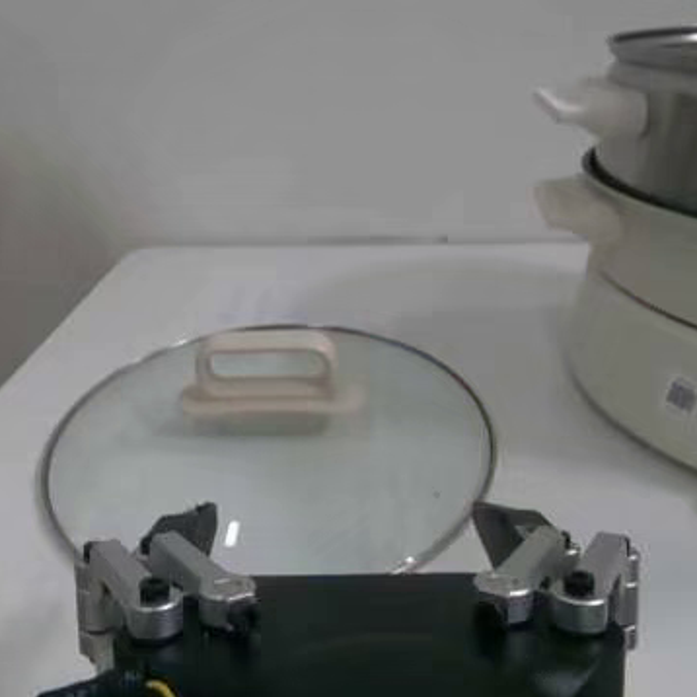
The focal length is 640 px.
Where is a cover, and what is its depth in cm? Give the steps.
Position in the image: (271, 448)
Opposite edges: (43, 448), (497, 448)
Apparent span = 497 - 43 = 454 px
True span: about 28.9 cm
Distance = focal length * true span / apparent span = 640 * 28.9 / 454 = 40.7 cm
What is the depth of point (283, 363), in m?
0.416
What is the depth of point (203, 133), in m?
0.689
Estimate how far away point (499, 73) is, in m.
0.633
